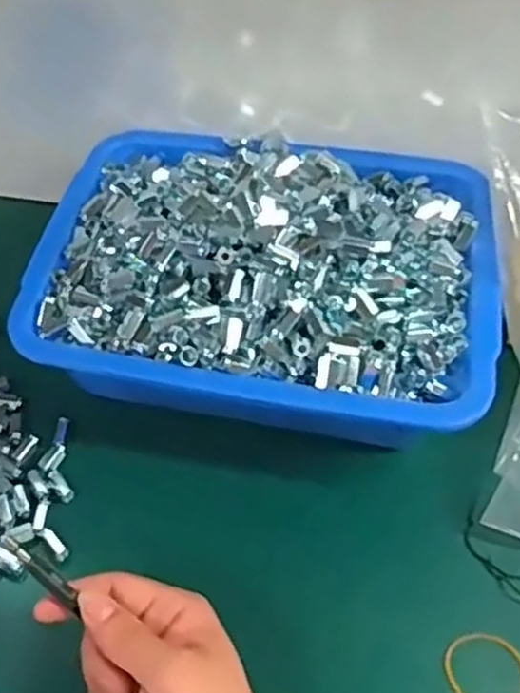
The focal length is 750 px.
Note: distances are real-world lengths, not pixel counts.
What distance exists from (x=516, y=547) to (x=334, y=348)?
175mm

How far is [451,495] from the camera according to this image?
0.508 metres

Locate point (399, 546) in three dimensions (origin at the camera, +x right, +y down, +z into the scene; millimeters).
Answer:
(89, 130, 502)

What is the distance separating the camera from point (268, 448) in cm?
55.1

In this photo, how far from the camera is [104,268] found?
1.585ft

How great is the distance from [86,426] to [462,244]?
291 millimetres

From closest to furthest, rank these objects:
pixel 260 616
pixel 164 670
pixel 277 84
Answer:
pixel 164 670 → pixel 260 616 → pixel 277 84

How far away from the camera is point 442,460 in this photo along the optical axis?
1.693 feet

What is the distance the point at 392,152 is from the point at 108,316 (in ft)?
0.845

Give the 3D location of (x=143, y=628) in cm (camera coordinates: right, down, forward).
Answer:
(-5.9, 14.0, 36.8)

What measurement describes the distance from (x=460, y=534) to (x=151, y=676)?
232mm

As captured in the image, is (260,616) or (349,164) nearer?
(260,616)

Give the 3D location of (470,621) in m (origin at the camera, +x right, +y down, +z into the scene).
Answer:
(0.122, 0.163, 0.461)

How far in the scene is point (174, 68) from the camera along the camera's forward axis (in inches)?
22.41

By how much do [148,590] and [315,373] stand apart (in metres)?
0.158

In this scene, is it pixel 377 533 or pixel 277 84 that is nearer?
pixel 377 533

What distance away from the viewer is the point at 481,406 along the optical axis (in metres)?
0.443

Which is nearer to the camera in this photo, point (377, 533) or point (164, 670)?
point (164, 670)

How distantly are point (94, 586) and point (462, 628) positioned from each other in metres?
0.220

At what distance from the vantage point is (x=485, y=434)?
1.654 feet

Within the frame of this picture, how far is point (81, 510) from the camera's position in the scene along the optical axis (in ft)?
1.657

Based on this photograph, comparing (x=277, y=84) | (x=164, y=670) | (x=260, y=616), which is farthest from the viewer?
(x=277, y=84)

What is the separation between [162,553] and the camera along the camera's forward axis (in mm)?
508
